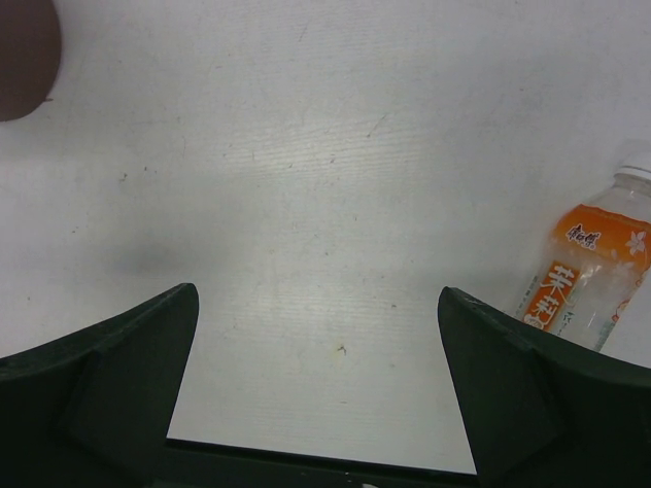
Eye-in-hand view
Prompt: Do you think the point at (48,102) or the point at (393,39) is closer to the camera?
Response: The point at (393,39).

Prompt: I'd like the distance from the camera to the point at (484,70).
Response: 307mm.

Prompt: Measure the straight-line distance from the point at (48,102) to the point at (406,359).
Response: 423mm.

Prompt: What's the depth of the point at (406,359) in this frame?
Response: 348mm.

Prompt: Using depth, how far is the point at (271,209) from the point at (393,39)?
Response: 171mm.

Prompt: Could you estimate how far the point at (507,257) is from the camera?
Response: 320mm.

Prompt: How far does the point at (409,262) lie from the point of view of this shot?
Response: 338mm.

